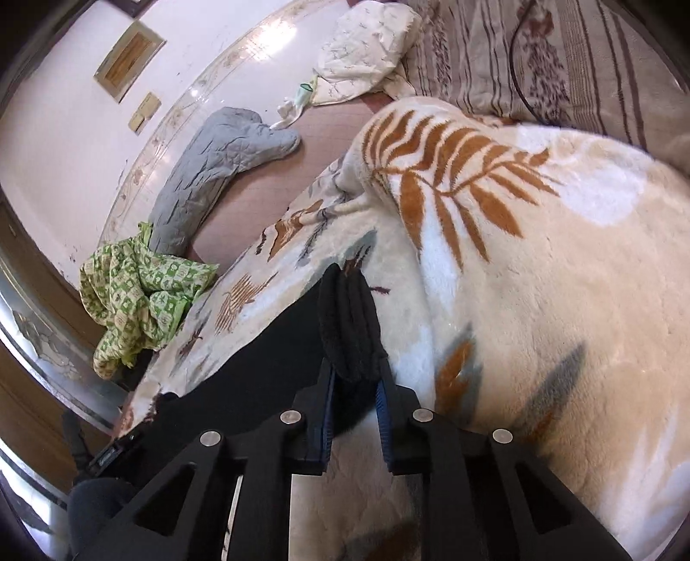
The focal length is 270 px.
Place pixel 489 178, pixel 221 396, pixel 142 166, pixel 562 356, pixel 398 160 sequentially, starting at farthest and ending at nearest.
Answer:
pixel 142 166 → pixel 221 396 → pixel 398 160 → pixel 489 178 → pixel 562 356

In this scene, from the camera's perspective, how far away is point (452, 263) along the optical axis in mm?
106

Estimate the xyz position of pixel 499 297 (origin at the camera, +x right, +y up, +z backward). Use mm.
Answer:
(56, 0, -90)

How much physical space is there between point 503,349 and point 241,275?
47.8cm

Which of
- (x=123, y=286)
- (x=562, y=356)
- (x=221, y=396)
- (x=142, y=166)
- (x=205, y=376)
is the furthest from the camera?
(x=142, y=166)

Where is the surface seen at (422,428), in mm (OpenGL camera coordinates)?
(21, -39, -72)

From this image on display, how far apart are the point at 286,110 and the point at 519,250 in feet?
2.26

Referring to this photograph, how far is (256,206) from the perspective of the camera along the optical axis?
25.03 inches

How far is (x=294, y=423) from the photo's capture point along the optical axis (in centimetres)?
7.6

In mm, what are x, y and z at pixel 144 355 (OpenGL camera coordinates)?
(-718, -199, -704)

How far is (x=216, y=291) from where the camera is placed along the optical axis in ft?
1.78

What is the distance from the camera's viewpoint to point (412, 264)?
0.16m

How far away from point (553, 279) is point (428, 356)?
0.213 feet

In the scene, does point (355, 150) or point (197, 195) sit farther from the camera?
point (197, 195)

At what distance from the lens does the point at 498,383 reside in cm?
7.9

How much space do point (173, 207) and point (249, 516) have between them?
0.78 metres

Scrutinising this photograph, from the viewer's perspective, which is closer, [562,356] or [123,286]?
[562,356]

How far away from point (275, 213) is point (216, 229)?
18.8 cm

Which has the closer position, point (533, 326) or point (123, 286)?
point (533, 326)

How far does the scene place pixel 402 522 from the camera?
7.4cm

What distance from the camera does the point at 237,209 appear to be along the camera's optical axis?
2.100 feet

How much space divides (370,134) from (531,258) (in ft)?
0.51

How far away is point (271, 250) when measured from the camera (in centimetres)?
44.5
